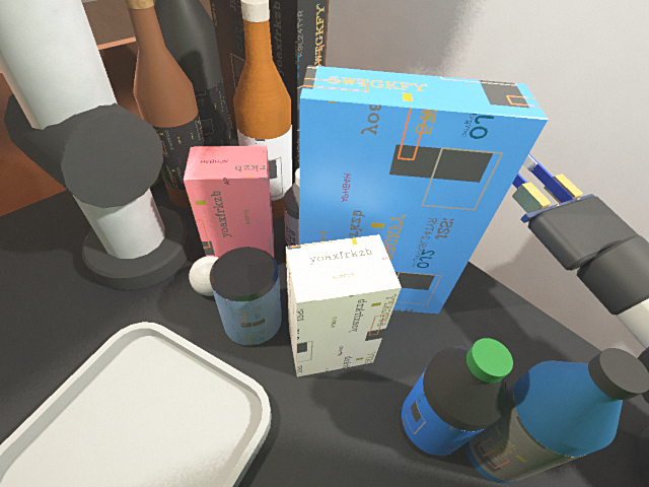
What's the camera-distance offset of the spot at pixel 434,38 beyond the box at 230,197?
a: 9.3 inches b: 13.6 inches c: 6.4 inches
a
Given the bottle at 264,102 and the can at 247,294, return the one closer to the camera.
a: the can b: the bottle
a
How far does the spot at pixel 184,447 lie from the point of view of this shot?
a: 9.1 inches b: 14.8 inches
b
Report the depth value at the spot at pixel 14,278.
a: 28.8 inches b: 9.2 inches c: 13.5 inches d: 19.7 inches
d
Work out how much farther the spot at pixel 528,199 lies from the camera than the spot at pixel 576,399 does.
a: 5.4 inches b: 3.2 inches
a
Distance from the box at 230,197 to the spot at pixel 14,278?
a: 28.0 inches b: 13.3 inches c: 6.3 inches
b
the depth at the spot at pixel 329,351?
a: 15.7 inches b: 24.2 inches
a
